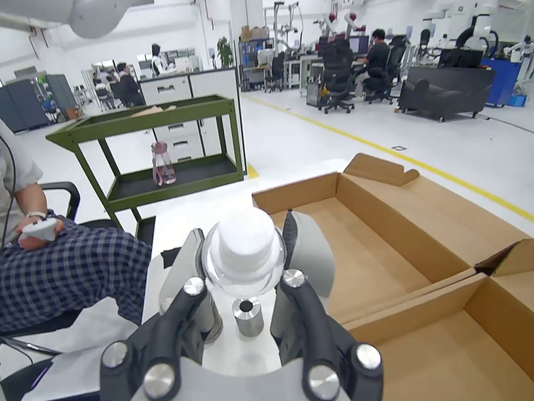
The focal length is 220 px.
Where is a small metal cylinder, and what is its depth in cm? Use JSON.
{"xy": [248, 315], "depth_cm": 28.2}
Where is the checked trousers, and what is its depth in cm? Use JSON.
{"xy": [55, 266], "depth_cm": 47.1}
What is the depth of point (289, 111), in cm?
405.5
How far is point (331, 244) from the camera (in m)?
0.416
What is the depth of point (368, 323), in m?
0.234
